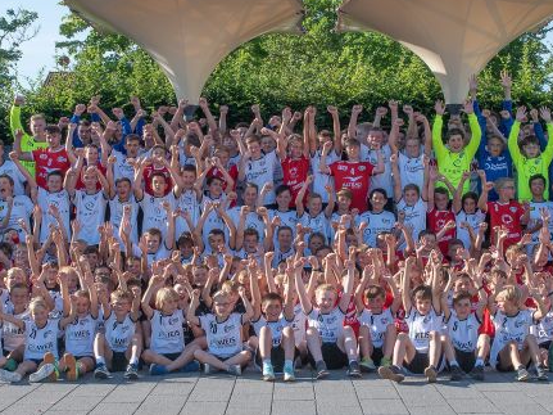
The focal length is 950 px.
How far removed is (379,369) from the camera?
346 inches

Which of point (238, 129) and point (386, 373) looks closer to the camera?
point (386, 373)

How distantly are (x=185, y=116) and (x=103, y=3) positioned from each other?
83.4 inches

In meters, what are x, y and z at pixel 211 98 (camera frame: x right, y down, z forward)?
(-1.17, -1.95, 17.02)

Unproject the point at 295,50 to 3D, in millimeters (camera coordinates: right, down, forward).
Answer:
(648, -5261, 31930)

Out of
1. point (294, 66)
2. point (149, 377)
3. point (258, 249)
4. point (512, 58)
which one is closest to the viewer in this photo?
point (149, 377)

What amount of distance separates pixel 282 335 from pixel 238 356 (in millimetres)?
473

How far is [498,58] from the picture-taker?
115ft

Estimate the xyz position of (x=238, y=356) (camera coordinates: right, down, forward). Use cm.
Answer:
(-37, 143, 913)

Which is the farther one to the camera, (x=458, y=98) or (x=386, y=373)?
(x=458, y=98)

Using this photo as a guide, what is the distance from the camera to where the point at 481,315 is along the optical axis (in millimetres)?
9257

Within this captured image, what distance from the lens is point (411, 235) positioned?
11.0 m

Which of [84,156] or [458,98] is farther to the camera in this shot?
[458,98]

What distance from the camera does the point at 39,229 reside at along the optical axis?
11186 mm

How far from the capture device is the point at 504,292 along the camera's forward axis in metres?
9.04

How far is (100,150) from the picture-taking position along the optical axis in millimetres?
12295

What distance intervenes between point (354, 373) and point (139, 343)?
210 centimetres

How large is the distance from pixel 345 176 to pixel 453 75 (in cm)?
473

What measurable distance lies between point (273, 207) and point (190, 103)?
12.4 feet

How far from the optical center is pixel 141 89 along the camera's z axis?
18051 millimetres

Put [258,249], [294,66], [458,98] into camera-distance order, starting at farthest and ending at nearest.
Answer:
1. [294,66]
2. [458,98]
3. [258,249]

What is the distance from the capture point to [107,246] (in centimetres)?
1085

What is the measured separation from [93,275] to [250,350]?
71.3 inches
